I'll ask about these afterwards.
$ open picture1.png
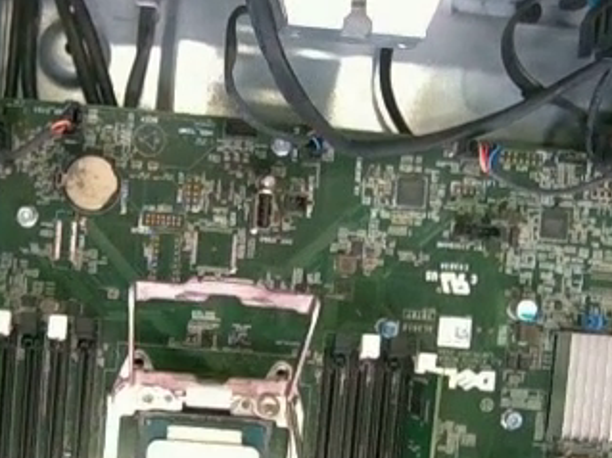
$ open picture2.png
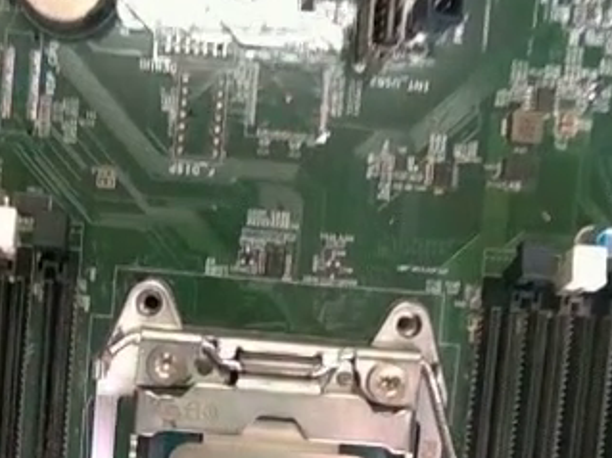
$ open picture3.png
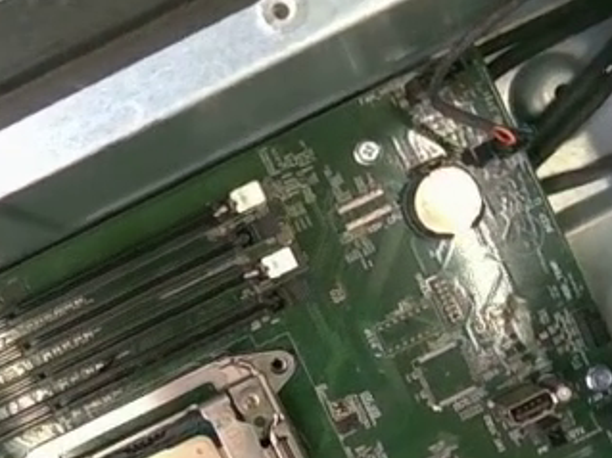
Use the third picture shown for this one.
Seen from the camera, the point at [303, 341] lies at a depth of twenty-four centimetres.
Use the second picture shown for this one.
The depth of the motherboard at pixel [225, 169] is seventeen centimetres.
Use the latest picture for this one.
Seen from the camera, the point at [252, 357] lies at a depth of twenty-three centimetres.
